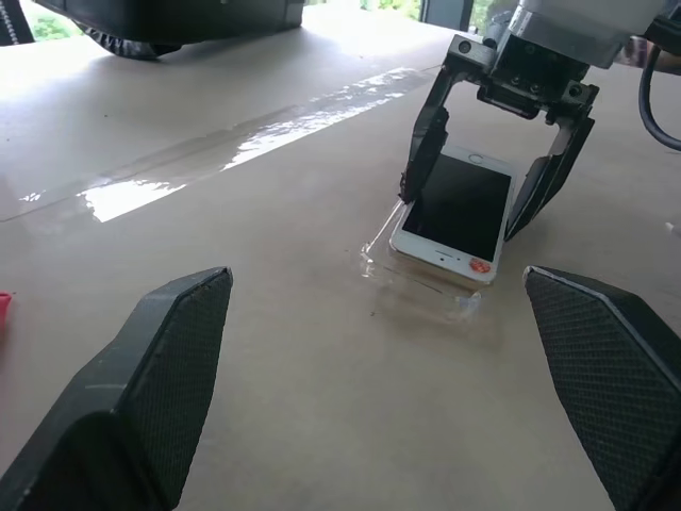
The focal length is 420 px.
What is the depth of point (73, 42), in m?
0.50
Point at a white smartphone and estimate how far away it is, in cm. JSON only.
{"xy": [452, 228], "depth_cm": 22.8}
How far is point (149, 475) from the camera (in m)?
0.06
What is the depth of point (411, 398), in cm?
15.9
